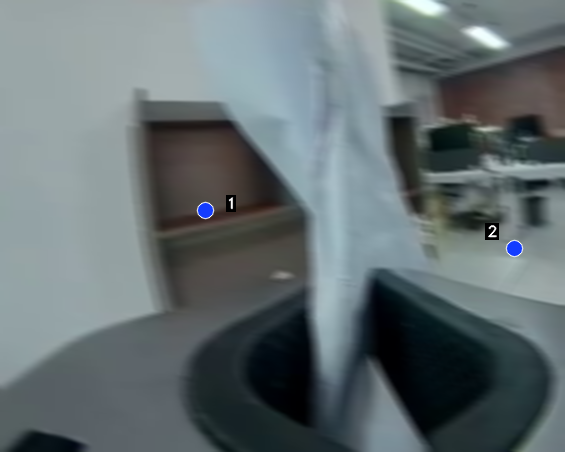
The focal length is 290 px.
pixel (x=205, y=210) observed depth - 28 in
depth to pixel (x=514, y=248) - 88 in
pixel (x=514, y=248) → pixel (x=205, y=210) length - 110 in
